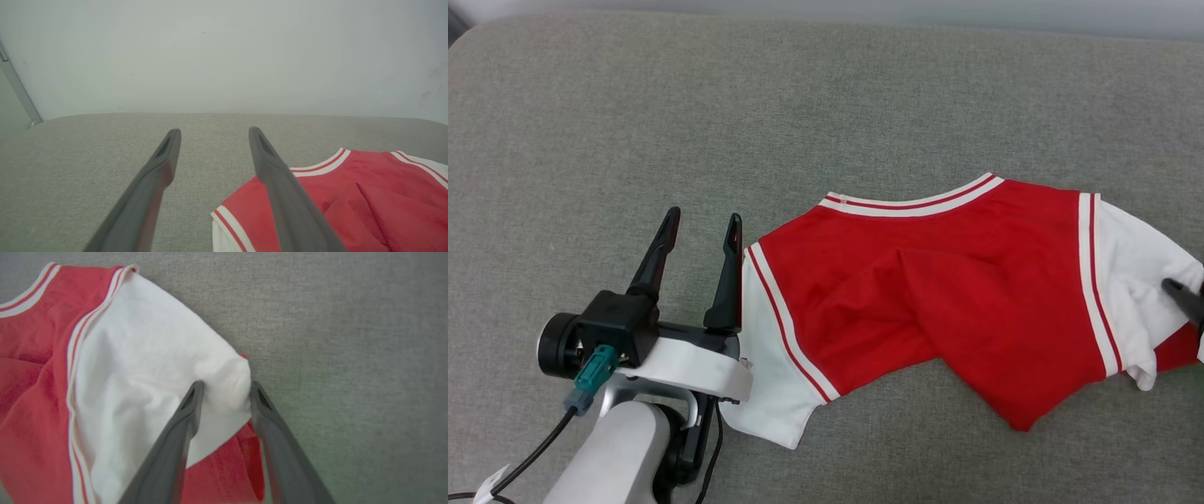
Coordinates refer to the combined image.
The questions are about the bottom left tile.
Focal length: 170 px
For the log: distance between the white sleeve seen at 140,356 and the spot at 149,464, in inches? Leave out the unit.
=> 3.2
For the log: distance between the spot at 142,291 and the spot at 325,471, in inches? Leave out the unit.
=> 6.9
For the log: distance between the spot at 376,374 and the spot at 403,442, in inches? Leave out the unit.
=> 1.7
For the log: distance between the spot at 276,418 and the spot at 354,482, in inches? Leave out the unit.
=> 3.0
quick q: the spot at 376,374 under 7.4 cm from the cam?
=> No.
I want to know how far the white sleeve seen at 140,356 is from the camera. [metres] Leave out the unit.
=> 0.120
